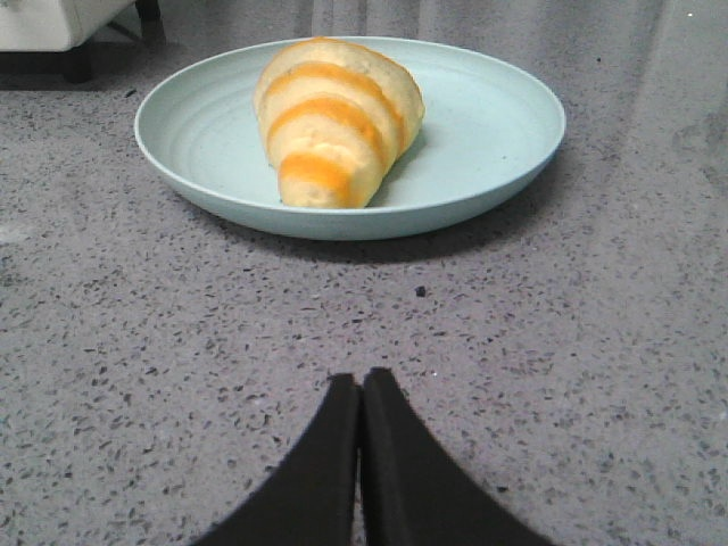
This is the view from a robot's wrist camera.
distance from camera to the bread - 23 cm
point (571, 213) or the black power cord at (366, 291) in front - No black power cord visible
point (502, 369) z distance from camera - 17 cm
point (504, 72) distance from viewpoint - 31 cm
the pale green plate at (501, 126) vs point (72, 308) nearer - Point (72, 308)
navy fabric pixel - Not in the image
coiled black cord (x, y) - Not found
